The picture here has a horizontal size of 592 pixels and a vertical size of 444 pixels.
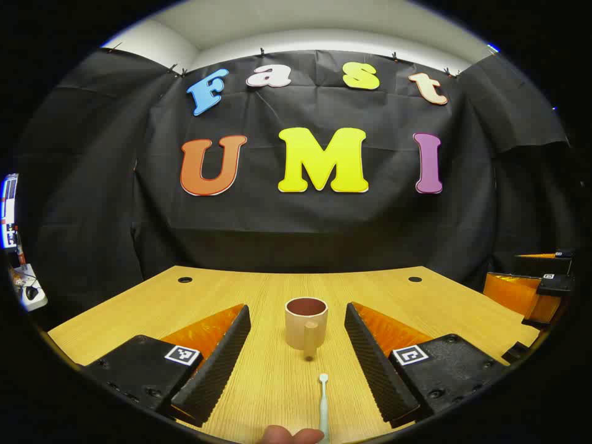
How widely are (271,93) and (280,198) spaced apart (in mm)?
560

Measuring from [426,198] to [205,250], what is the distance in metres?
0.94

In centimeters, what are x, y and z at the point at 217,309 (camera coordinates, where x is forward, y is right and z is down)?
(40.1, -18.8, 23.6)

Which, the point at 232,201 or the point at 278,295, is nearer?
the point at 278,295

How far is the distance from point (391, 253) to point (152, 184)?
1.02 m

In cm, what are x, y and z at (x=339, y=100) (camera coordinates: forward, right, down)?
(70.5, 18.7, -61.2)

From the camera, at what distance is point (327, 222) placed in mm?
697

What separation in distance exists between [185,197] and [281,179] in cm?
39.3

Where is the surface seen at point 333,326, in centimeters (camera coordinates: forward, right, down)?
(35.2, 7.6, 24.6)

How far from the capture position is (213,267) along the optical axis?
2.307 ft

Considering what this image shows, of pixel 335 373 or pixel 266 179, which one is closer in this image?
pixel 335 373

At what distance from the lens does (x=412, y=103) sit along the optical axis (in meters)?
0.71

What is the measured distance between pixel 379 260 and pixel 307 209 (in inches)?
14.05

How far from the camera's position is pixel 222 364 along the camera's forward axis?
2.77 inches

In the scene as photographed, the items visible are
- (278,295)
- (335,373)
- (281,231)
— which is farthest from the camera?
(281,231)

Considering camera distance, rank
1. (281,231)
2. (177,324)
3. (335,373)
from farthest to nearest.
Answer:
1. (281,231)
2. (177,324)
3. (335,373)

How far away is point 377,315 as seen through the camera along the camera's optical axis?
0.376 ft

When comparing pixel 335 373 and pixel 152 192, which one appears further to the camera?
pixel 152 192

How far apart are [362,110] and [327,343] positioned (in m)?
0.94

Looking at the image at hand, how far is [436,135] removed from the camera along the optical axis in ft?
2.22

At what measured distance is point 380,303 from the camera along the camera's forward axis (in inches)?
16.84

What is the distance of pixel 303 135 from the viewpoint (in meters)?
0.71

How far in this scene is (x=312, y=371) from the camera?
223 millimetres
